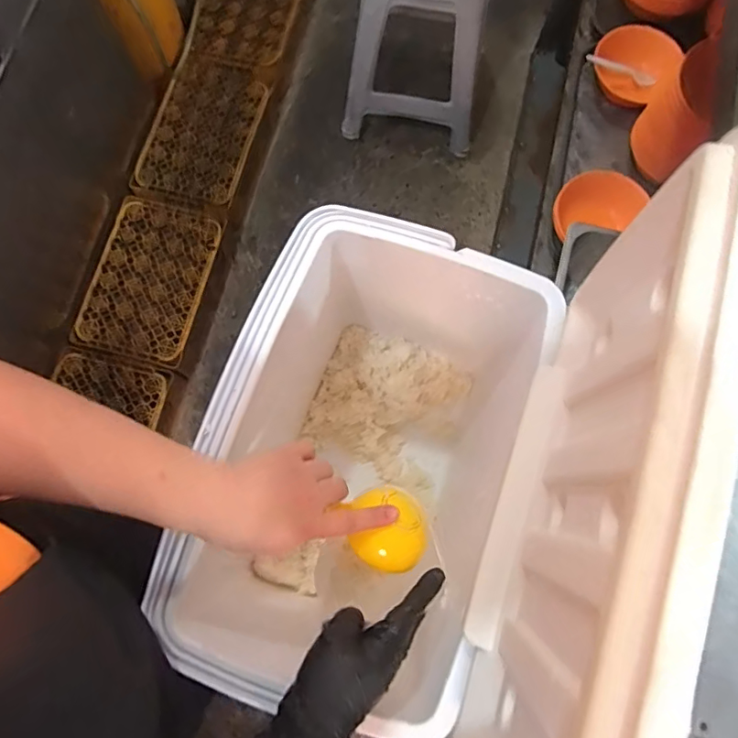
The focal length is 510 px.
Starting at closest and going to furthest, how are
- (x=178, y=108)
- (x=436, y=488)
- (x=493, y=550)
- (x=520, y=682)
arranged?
1. (x=520, y=682)
2. (x=493, y=550)
3. (x=436, y=488)
4. (x=178, y=108)

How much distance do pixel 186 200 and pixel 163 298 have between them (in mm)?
267

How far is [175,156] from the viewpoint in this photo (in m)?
1.353

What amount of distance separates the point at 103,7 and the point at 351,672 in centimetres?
143.8

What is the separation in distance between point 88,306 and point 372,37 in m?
0.940

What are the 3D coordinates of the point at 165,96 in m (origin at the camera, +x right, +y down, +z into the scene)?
(-0.556, -0.744, 1.396)

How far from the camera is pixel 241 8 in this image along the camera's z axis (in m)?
1.464

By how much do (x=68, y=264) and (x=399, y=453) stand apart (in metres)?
1.020

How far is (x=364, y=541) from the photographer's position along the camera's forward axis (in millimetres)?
440

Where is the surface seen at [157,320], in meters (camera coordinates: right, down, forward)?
(-0.515, -0.120, 1.249)

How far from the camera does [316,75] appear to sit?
5.286ft

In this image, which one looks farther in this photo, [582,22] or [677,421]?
[582,22]

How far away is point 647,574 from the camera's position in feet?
0.695

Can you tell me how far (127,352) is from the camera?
1237mm

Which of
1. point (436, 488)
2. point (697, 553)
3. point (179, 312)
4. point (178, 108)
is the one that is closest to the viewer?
point (697, 553)

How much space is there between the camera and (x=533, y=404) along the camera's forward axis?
0.471 metres

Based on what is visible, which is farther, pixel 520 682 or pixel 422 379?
pixel 422 379

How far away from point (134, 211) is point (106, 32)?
15.87 inches

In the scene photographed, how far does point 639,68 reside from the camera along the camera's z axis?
90.0cm

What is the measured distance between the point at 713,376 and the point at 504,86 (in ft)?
5.186

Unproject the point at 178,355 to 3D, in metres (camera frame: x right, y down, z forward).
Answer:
(-0.460, -0.032, 1.232)

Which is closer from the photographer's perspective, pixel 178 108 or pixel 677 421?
pixel 677 421

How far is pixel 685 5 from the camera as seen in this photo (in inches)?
35.43
